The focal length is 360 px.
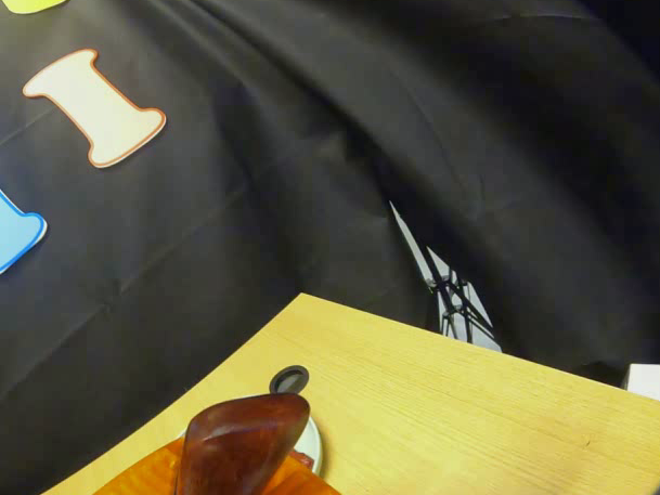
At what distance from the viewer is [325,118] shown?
2.195ft

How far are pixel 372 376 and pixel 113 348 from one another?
0.43 metres

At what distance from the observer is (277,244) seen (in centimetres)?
68.0

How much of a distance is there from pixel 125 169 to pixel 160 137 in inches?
3.93

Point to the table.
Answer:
(491, 459)

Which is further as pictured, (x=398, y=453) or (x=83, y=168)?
(x=83, y=168)

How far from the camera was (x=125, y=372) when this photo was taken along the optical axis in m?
0.49

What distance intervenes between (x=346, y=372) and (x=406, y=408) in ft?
0.33

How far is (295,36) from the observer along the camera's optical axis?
0.57m

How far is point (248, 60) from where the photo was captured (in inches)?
24.48

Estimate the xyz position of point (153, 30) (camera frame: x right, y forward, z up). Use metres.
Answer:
(-0.316, 0.563, 0.565)

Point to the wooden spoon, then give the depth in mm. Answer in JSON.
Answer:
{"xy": [234, 456], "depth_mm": 62}

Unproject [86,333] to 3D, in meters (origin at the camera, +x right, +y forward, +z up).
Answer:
(-0.392, 0.454, -0.155)

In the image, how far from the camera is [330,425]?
32.1cm

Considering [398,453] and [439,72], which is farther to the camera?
[439,72]

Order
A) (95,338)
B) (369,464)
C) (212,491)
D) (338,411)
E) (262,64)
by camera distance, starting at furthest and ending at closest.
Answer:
1. (262,64)
2. (95,338)
3. (338,411)
4. (369,464)
5. (212,491)

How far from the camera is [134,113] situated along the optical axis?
0.54m

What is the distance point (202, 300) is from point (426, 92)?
58.3 centimetres

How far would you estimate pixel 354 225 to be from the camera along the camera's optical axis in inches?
28.59
